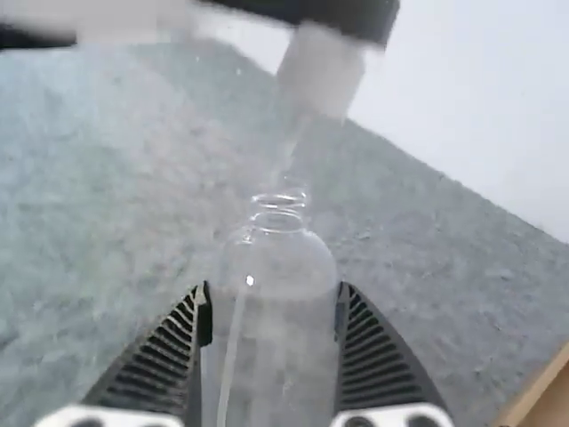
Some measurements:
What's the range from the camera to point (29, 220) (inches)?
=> 11.2
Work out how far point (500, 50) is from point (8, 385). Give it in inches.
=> 18.8
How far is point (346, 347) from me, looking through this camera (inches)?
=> 3.9
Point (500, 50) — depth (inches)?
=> 15.9
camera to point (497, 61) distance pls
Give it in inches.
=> 16.2
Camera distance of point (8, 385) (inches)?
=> 7.9
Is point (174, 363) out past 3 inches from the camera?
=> Yes.
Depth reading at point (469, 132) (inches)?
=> 18.2
